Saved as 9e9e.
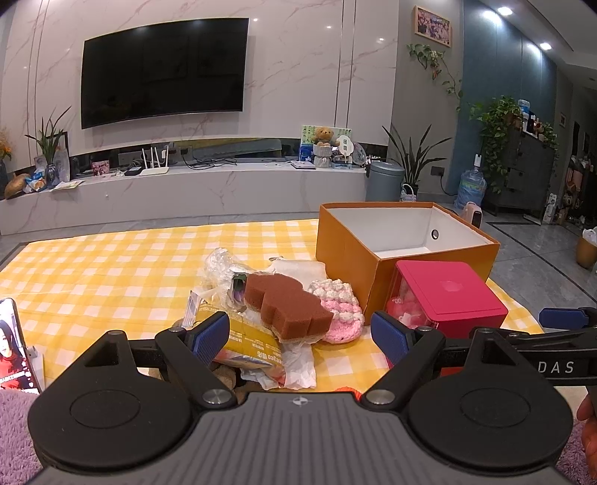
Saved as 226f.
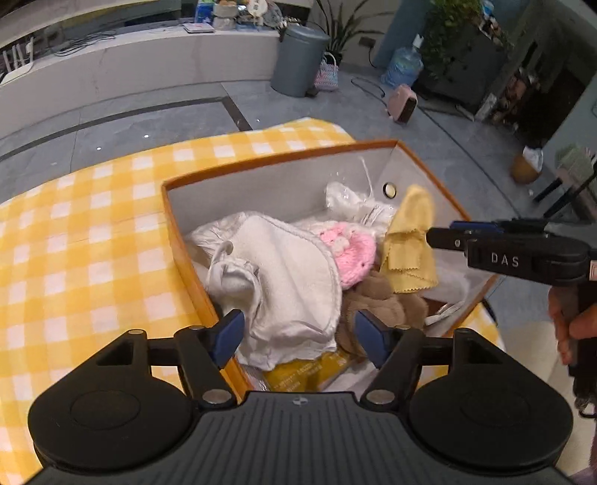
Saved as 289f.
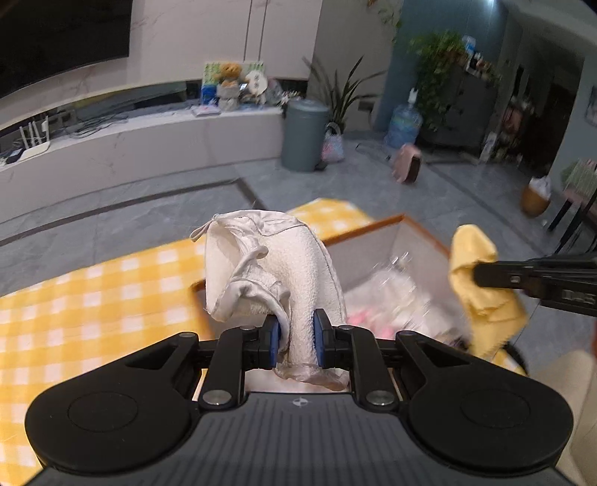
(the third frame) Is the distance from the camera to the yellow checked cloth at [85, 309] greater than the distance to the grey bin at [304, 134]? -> No.
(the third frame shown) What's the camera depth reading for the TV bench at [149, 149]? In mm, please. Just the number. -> 1267
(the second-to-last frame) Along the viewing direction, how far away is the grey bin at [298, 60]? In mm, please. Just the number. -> 1243
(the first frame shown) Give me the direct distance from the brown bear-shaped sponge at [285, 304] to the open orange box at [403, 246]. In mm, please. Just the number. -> 412
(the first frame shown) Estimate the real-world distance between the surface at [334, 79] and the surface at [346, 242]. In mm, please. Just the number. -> 1863
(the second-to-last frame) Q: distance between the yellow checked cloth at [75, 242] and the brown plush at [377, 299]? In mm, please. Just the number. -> 334
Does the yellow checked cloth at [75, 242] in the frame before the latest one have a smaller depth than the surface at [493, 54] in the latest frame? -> Yes.
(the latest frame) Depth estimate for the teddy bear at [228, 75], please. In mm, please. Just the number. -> 1379
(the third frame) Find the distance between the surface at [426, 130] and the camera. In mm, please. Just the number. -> 2281
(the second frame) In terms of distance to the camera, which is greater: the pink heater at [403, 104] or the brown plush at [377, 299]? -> pink heater
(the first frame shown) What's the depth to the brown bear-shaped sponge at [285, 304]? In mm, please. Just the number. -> 317
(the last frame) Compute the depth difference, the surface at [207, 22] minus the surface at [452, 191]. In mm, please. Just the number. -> -672
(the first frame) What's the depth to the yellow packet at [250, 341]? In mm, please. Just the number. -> 272
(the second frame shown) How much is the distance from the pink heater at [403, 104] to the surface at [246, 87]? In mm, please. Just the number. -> 947
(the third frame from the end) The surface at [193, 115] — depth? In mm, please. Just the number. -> 1693
